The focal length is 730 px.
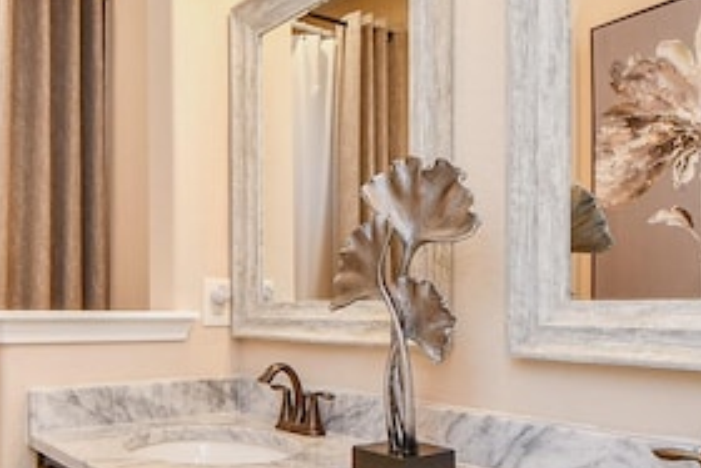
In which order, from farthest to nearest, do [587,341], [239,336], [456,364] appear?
[239,336], [456,364], [587,341]

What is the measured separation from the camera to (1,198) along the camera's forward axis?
2279 mm

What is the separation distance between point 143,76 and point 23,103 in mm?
481

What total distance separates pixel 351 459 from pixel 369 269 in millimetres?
364

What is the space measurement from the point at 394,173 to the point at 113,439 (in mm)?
820

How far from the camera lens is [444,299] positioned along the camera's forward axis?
4.42ft

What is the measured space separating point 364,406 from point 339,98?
27.2 inches

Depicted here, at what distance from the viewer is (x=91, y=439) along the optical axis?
4.89ft

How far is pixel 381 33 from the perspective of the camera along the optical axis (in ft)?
5.20

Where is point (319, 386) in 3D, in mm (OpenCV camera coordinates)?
(-77, 360, 1669)

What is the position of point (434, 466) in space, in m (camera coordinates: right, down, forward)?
(0.13, 0.38, 1.16)

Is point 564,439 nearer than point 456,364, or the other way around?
point 564,439

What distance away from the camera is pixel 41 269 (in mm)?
2322

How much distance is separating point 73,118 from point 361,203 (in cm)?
132

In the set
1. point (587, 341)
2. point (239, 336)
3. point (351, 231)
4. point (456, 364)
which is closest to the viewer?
point (587, 341)

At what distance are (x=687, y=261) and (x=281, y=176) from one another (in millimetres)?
1021

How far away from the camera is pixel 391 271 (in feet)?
4.84

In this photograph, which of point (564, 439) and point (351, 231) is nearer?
point (564, 439)

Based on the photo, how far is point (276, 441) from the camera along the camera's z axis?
60.9 inches

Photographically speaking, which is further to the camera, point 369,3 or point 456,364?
point 369,3

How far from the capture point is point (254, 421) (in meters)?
1.77

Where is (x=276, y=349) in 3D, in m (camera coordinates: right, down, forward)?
(-0.19, 0.30, 1.82)

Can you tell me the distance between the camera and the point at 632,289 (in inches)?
43.5
